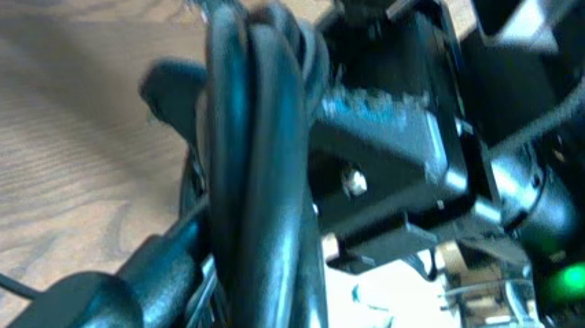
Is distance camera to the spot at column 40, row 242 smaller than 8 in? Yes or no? No.
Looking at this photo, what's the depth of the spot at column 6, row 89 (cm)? 33.6 cm.
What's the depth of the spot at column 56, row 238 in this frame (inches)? 12.9 in.
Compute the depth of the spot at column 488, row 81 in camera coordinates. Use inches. 5.9 in.
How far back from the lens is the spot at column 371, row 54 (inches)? 6.6 in.
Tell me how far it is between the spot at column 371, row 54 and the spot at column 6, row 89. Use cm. 30.4 cm.
